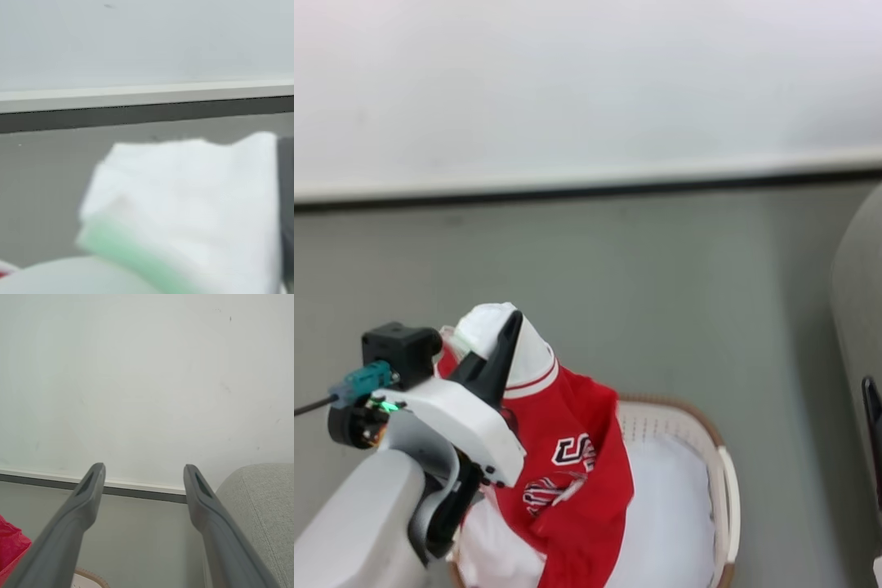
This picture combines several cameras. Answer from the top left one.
Query: Relative to the camera, is the point at (51, 14) farther off than the point at (76, 136)?
A: Yes B: No
Result: B
Query: Relative to the camera, is the point at (99, 108) farther off than the point at (6, 2)?
A: Yes B: No
Result: A
Query: Checking: how far is the point at (38, 188) from my camera right now?
A: 65.5 cm B: 26.4 cm C: 103.2 cm D: 41.6 cm
Result: A
Query: How far does the point at (41, 58) lie from the point of view of this shot?
A: 62.8 cm B: 19.6 cm C: 35.1 cm
Result: A
Query: Is the point at (194, 61) at less than 110 cm from the camera?
A: No B: Yes
Result: B
Query: How distant is the point at (38, 188) from the point at (76, 136)?
A: 4.5 cm B: 2.1 cm C: 9.6 cm
Result: C
